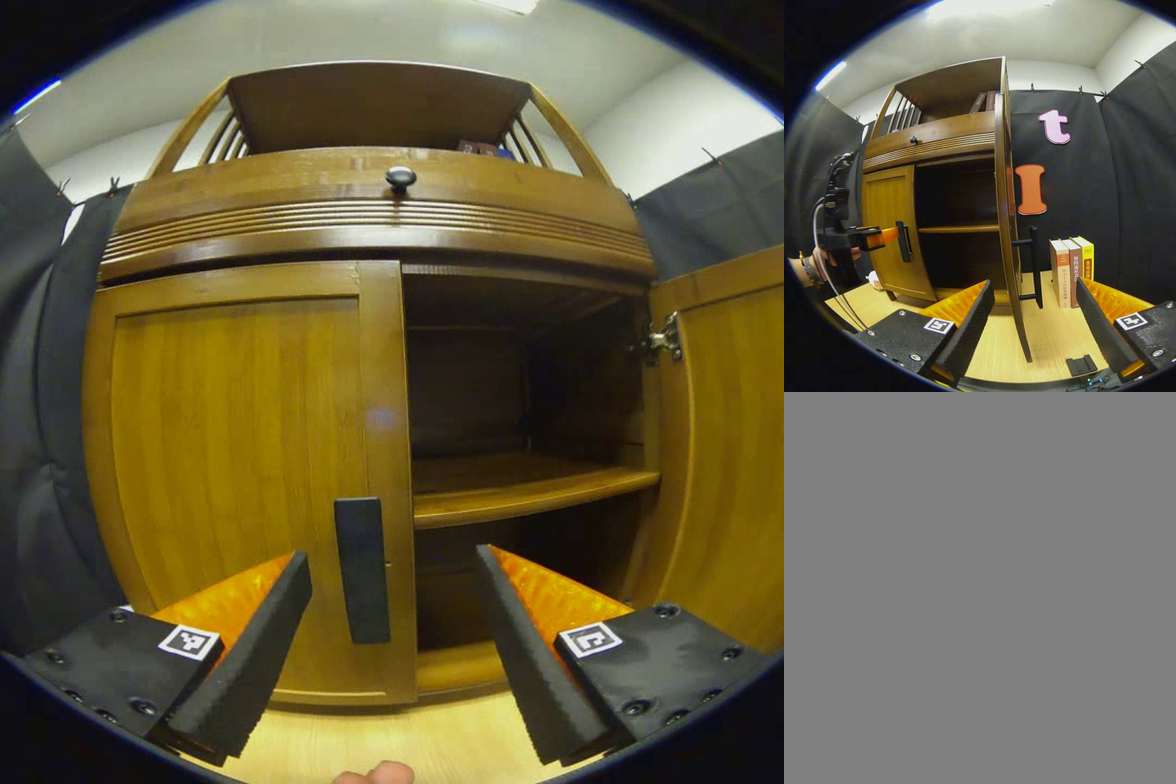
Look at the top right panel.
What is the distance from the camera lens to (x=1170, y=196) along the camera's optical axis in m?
0.459

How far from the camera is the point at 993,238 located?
90.6 cm

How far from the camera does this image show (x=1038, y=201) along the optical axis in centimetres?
103.0

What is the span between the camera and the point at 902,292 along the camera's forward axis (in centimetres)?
59.1

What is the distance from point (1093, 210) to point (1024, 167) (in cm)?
54.2

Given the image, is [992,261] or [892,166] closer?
[892,166]

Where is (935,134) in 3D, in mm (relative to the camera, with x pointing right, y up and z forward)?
(-171, 239, 574)

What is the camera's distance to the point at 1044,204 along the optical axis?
3.346 ft

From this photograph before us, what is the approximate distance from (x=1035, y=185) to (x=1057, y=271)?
64.9 cm

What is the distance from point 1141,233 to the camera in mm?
664

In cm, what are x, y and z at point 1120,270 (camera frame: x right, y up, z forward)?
(91.0, -59.4, 79.5)

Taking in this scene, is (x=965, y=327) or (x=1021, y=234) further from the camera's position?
(x=1021, y=234)

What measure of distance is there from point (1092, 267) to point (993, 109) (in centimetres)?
90.4

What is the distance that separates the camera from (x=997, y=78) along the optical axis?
769 millimetres

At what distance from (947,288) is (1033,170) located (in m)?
0.891

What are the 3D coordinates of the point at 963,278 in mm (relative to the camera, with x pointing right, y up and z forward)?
(-106, -444, 765)

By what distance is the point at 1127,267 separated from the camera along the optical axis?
736 millimetres

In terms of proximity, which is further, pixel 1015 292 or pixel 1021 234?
pixel 1021 234

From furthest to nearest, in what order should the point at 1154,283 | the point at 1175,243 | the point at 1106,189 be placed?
the point at 1106,189 > the point at 1154,283 > the point at 1175,243

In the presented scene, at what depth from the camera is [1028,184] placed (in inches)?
41.27

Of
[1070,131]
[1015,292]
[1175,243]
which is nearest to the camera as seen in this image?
[1015,292]

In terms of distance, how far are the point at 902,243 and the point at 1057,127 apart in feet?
3.904

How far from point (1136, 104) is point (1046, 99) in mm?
686
